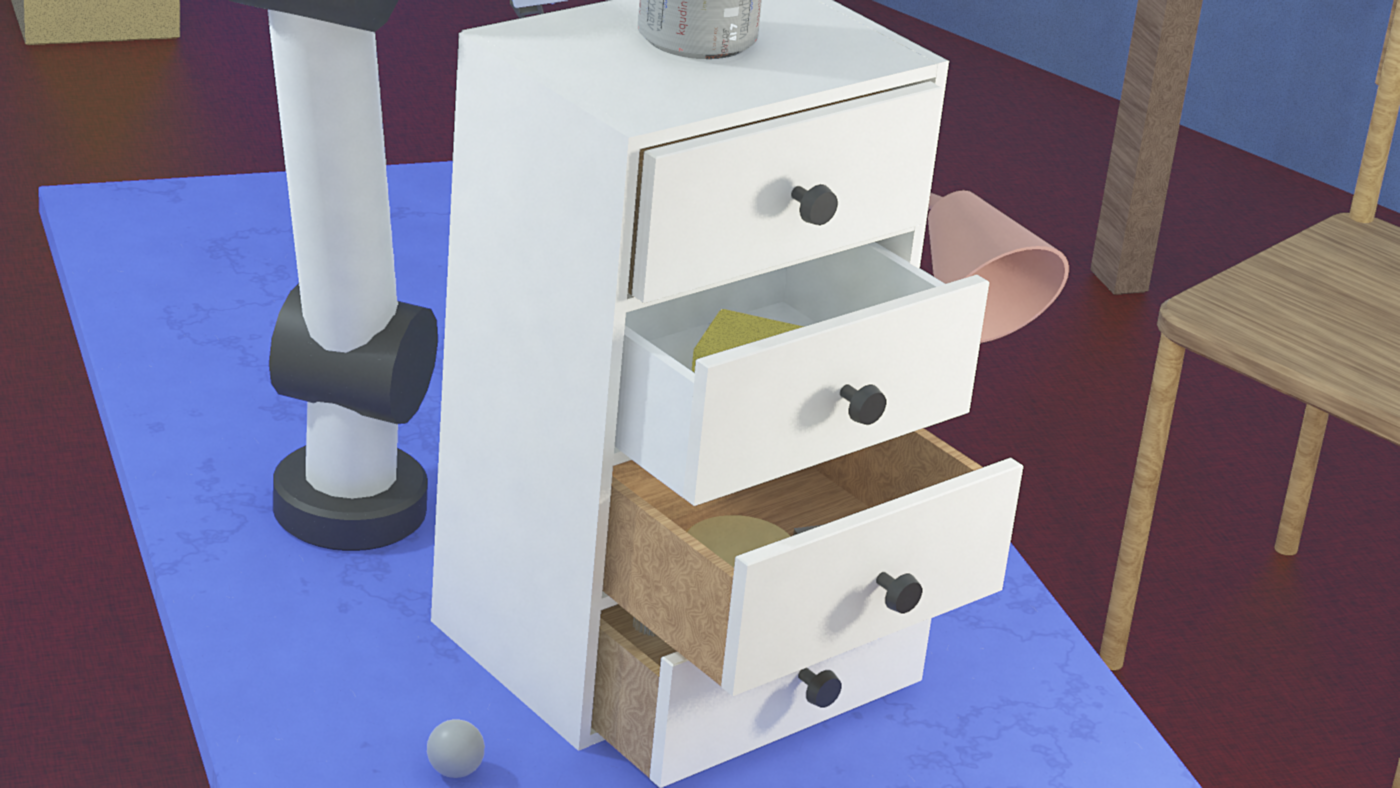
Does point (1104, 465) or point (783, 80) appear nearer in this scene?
point (783, 80)

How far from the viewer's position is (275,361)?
2.083 metres

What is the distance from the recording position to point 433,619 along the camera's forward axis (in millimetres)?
2058

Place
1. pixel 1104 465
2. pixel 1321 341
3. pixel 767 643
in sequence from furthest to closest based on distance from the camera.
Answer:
1. pixel 1104 465
2. pixel 1321 341
3. pixel 767 643

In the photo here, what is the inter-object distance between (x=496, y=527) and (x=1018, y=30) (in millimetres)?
2992

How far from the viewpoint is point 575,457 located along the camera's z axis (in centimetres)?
184.7

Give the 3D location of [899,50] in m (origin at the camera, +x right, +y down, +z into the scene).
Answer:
(0.135, -0.233, 1.874)

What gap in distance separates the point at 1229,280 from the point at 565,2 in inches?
80.61

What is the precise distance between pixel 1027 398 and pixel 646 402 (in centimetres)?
199.2

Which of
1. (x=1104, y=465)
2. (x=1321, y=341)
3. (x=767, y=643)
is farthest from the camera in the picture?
(x=1104, y=465)

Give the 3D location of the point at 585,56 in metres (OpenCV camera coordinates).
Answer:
(-0.075, -0.222, 1.816)

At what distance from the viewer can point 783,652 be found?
5.930 ft

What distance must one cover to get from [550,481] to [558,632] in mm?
114

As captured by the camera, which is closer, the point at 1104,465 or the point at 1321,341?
the point at 1321,341

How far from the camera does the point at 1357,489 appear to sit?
3.591m

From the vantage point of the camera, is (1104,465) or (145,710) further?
(1104,465)

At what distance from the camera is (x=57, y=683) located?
297.9 centimetres

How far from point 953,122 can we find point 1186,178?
39.2cm

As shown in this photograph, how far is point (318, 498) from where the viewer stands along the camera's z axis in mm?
2131

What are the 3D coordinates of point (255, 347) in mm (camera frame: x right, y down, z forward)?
(-387, -40, 2401)

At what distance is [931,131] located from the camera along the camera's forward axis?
1866 millimetres

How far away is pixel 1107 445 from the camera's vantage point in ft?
11.923

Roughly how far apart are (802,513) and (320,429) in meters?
0.388
